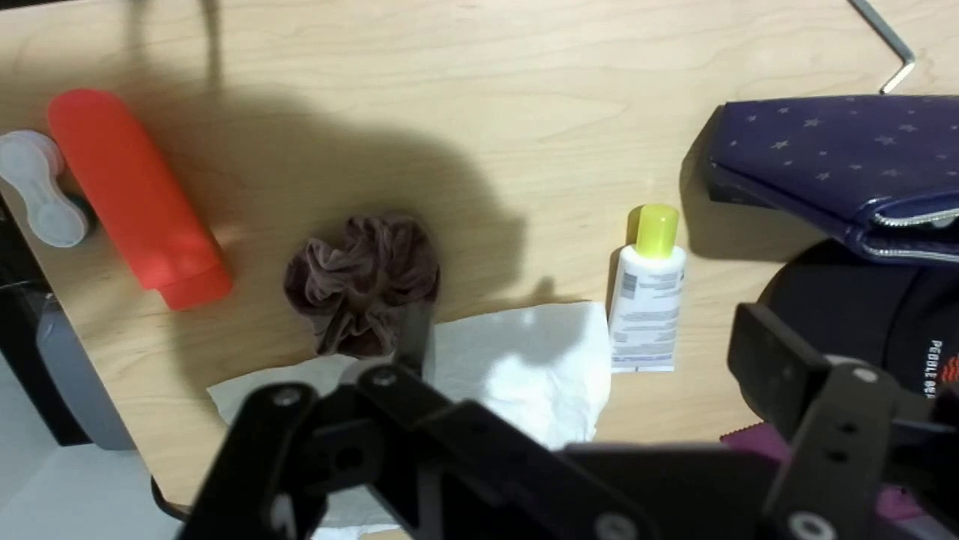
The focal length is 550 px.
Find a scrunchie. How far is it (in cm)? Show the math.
Location: (362, 282)
Edges: (310, 319), (435, 252)
Size in pixels = sqrt((435 - 310)^2 + (319 - 252)^2) = 142 px
Actual size ≈ 8.6 cm
Distance from the camera = focal length * actual size / size in pixels = 550 * 8.6 / 142 = 33.3 cm
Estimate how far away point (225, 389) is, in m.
0.381
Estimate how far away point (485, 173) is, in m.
0.325
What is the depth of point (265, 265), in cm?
34.6
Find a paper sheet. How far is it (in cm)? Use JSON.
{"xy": [524, 360], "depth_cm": 37.7}
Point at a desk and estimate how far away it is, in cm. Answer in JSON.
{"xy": [524, 97], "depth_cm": 30.7}
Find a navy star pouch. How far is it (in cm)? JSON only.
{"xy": [831, 150], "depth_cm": 25.1}
